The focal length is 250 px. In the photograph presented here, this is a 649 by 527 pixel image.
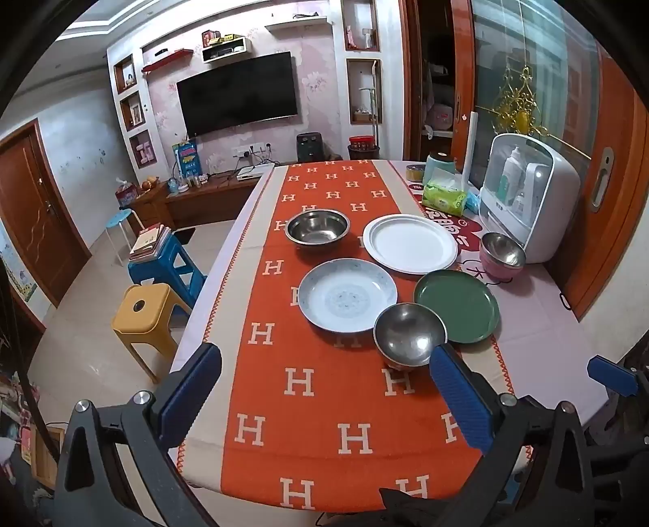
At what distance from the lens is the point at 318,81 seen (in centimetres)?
167.7

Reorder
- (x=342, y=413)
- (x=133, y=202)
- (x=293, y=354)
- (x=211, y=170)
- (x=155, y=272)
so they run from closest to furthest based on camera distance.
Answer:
(x=342, y=413) < (x=293, y=354) < (x=155, y=272) < (x=133, y=202) < (x=211, y=170)

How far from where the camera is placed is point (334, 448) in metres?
0.273

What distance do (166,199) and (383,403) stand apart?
8.239ft

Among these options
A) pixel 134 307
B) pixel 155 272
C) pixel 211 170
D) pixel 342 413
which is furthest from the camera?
pixel 211 170

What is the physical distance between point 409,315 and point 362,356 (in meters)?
0.098

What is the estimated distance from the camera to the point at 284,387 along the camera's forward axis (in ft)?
1.131

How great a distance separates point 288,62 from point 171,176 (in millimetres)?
1617

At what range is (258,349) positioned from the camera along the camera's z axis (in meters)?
0.397

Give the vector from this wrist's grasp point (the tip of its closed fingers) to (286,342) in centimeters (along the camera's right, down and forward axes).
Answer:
(-6.2, 7.8, 27.4)

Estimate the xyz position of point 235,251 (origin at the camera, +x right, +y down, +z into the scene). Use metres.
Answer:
(-0.221, -0.060, 0.604)

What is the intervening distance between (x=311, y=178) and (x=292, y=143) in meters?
1.477

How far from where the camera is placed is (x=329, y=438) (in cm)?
28.4

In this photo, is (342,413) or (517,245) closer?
(342,413)

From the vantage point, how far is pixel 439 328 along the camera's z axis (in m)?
0.341

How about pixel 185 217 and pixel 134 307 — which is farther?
pixel 185 217

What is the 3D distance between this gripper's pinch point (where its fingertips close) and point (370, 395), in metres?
0.250

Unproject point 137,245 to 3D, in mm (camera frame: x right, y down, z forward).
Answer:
(-990, -159, 1058)

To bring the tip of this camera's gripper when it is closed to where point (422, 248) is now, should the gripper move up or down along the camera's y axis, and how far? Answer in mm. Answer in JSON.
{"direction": "up", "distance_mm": 97}

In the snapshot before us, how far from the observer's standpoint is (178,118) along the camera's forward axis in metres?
1.777

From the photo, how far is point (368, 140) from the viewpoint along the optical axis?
1.754 meters

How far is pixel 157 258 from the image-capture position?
1.078 metres

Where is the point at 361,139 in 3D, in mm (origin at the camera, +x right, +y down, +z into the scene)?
(303, -1068, 1746)

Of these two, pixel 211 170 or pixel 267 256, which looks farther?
pixel 211 170

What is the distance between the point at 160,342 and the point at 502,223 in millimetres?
1270

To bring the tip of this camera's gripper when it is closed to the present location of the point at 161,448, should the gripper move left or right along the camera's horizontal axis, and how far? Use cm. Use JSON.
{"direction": "left", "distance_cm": 4.4}

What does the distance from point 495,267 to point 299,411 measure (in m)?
0.457
